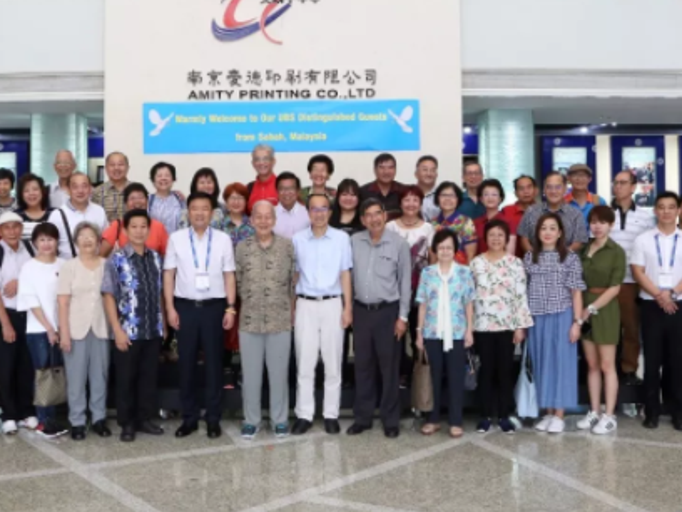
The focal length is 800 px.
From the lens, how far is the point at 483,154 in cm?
929

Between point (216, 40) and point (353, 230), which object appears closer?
point (353, 230)

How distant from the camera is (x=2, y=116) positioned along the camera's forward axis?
8966 millimetres

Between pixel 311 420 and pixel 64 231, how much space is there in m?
2.08

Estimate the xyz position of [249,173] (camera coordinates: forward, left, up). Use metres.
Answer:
(8.02, 0.92, 0.83)

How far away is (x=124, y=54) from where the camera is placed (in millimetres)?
7911

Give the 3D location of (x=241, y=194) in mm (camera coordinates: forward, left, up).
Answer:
(5414, 678, 416)

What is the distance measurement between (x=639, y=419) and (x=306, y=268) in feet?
8.06

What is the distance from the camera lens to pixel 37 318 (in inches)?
191

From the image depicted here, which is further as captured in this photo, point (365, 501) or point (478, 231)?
point (478, 231)

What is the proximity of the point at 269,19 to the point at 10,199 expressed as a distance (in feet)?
11.4

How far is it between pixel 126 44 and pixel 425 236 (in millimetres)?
4269

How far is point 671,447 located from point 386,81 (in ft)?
14.8

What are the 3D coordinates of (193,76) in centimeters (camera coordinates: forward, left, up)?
(794, 149, 181)

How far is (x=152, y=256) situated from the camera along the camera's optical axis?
496cm

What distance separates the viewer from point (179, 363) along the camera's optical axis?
16.4ft

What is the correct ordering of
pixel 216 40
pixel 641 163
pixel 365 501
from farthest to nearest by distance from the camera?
1. pixel 641 163
2. pixel 216 40
3. pixel 365 501

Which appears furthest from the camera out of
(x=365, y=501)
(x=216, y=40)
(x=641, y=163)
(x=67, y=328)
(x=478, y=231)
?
(x=641, y=163)

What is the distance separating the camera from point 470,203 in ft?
20.1

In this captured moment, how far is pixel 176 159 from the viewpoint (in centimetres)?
794

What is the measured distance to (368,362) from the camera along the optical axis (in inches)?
200

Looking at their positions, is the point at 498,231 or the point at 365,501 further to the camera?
the point at 498,231

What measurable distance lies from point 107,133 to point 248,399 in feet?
13.1
